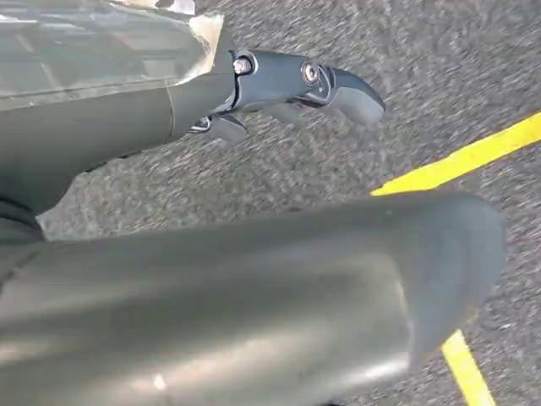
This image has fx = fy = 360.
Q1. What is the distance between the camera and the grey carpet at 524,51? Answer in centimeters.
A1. It's about 48.1 centimeters away.

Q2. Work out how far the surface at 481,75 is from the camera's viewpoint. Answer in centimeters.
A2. Roughly 49.4 centimeters from the viewpoint.

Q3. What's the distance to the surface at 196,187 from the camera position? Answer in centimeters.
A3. 59.0 centimeters.

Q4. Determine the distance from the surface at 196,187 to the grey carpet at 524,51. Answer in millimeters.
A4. 522 millimeters or so.

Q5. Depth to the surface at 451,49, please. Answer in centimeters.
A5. 49.9 centimeters from the camera.

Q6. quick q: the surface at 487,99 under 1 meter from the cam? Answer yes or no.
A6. yes

